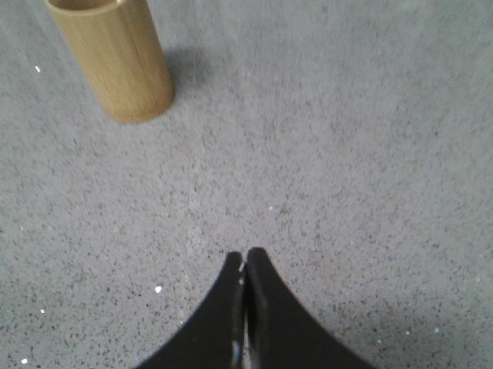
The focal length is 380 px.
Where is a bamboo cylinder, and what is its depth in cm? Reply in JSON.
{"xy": [110, 34], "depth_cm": 30.7}
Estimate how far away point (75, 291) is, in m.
0.298
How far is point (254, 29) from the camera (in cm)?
47.6
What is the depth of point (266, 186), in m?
0.342
